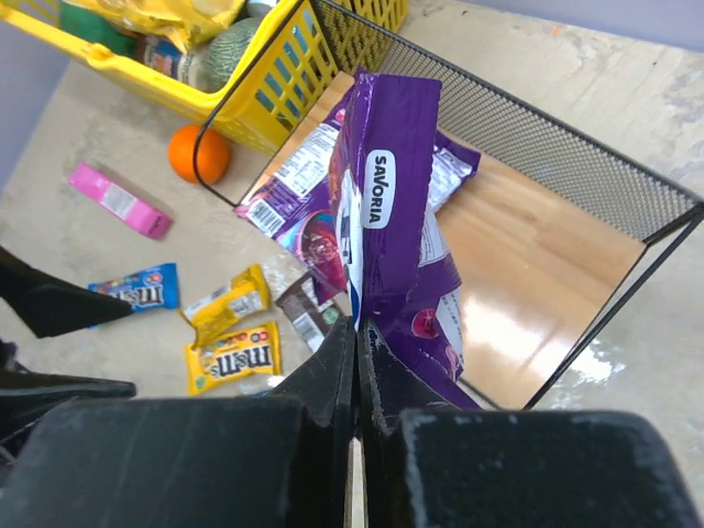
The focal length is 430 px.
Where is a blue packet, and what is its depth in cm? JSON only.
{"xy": [150, 288], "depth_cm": 57.5}
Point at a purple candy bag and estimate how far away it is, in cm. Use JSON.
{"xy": [402, 275], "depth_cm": 13.7}
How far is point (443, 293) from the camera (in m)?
0.167
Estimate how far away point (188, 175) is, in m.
0.551
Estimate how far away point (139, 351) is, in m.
0.581
